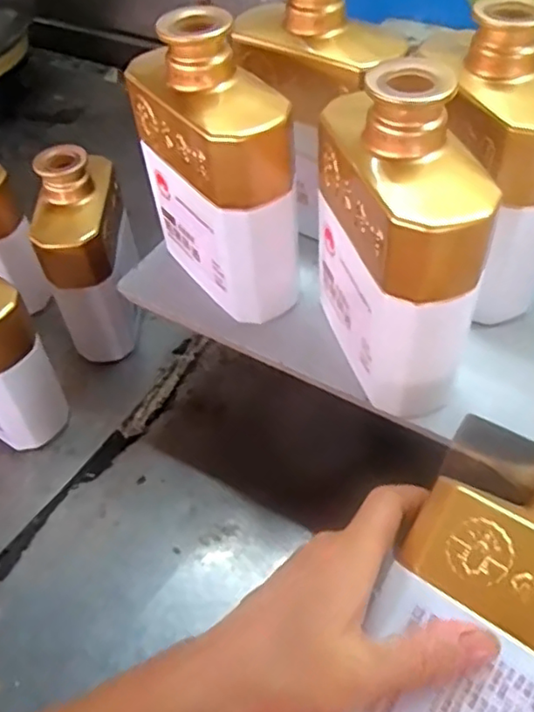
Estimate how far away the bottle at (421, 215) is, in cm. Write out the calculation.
Opposite edges: (410, 55), (410, 419)
Physical size ≈ 18.1 cm
Size in the image = 419 - 55 = 364 px
Focal length ≈ 620 px
Distance from the camera = focal length · physical size / size in the image = 620 · 18.1 / 364 = 30.8 cm
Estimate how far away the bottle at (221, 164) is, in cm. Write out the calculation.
Opposite edges: (185, 7), (266, 322)
Physical size ≈ 18.7 cm
Size in the image = √((266 - 185)² + (322 - 7)²) = 325 px
Distance from the camera = focal length · physical size / size in the image = 620 · 18.7 / 325 = 35.7 cm
